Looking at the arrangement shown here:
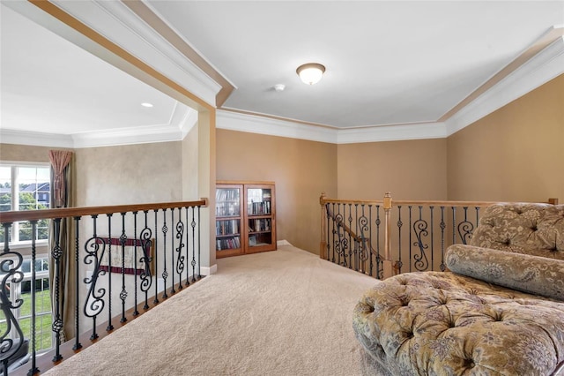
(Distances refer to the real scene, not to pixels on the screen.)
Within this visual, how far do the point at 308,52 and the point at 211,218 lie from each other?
217 cm

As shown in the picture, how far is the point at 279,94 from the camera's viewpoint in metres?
3.39

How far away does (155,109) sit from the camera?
3.95 meters

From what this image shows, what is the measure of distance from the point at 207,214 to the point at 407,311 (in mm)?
2499

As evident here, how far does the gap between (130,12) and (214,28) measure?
0.60 meters

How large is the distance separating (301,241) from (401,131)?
2.94 metres

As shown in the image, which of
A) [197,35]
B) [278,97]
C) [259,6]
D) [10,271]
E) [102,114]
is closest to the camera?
[10,271]

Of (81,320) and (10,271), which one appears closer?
(10,271)

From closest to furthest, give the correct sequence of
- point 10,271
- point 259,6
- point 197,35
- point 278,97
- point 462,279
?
1. point 10,271
2. point 462,279
3. point 259,6
4. point 197,35
5. point 278,97

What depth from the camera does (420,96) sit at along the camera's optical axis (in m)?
3.52

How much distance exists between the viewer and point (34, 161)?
512 centimetres

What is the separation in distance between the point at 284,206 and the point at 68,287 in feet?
15.8

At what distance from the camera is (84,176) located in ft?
17.6

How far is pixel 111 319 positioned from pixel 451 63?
12.9 feet

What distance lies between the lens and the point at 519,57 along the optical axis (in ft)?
8.25

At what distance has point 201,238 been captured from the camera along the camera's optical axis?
10.3 feet

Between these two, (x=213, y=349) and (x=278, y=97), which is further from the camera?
(x=278, y=97)

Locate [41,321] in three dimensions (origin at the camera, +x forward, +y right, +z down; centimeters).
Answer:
(521, -503, 280)

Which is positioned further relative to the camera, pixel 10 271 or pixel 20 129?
pixel 20 129

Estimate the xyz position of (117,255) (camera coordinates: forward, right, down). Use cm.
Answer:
(494, -326, 134)

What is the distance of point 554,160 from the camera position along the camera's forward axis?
2.46 m

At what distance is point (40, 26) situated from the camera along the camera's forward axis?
77.9 inches

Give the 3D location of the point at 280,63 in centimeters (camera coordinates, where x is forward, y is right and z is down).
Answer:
(258, -1, -129)
